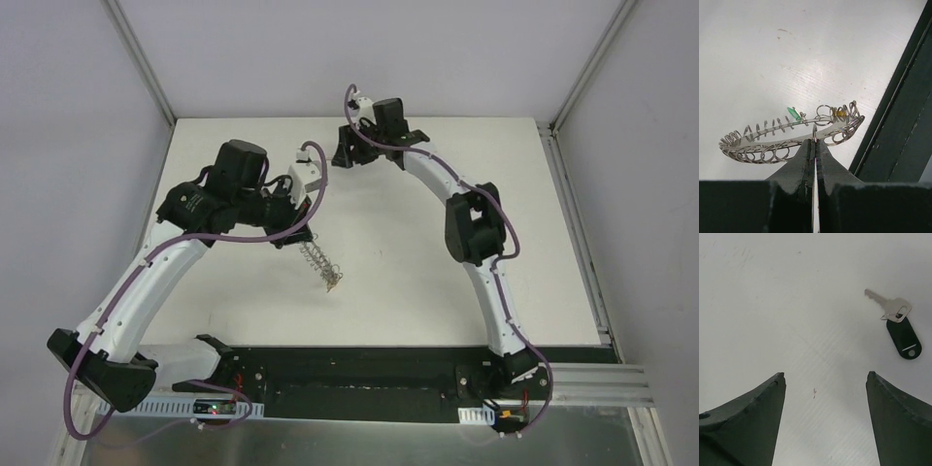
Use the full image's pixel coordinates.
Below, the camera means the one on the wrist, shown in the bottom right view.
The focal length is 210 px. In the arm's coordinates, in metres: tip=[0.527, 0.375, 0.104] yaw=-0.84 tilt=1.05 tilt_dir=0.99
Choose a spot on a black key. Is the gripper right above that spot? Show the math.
Black key: at (899, 326)
Going straight down, the gripper lands at: (857, 376)
Gap right in the picture ≈ 0.045 m
Gap up in the picture ≈ 0.049 m
Picture right, in the arm's axes = (cos(yaw), sin(yaw)) = (cos(-0.84), sin(-0.84)) = (0.667, -0.745)
Picture up, in the arm's axes = (-sin(yaw), cos(yaw)) = (0.745, 0.667)
Move = gap right · picture right + gap up · picture up = 0.045 · (0.667, -0.745) + 0.049 · (0.745, 0.667) = (0.067, -0.001) m
Goal = tip + move = (0.527, 0.375) + (0.067, -0.001) = (0.594, 0.374) m
Distance to move = √(0.067² + (-0.001)²) = 0.067 m
Lined up (within 0.02 m)? 0.067 ≥ 0.02, so no
